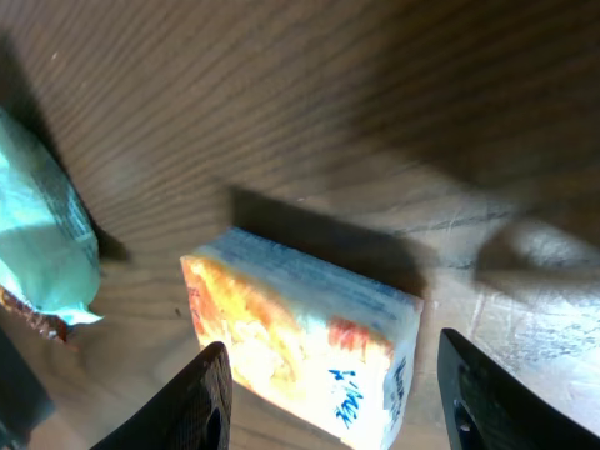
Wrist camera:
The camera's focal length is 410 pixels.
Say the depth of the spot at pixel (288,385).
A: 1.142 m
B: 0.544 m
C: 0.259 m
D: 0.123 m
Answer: D: 0.123 m
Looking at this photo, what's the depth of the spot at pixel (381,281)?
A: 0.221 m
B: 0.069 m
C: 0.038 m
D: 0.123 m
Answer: D: 0.123 m
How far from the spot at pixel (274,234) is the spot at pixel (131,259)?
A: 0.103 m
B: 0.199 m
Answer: A: 0.103 m
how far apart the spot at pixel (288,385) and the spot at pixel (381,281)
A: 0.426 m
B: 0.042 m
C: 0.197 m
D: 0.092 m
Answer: B: 0.042 m
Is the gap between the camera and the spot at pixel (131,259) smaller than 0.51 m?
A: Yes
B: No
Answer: A: Yes
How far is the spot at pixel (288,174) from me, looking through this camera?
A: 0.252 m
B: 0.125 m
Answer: B: 0.125 m
